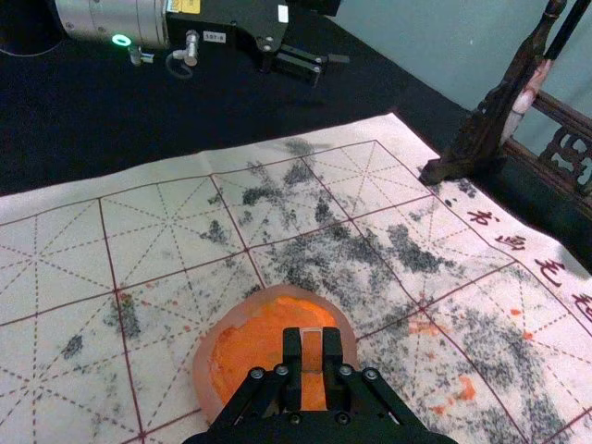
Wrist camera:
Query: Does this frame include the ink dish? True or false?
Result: true
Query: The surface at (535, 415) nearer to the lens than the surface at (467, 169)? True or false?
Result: true
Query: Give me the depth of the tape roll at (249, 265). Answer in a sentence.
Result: I can't find the tape roll in this picture.
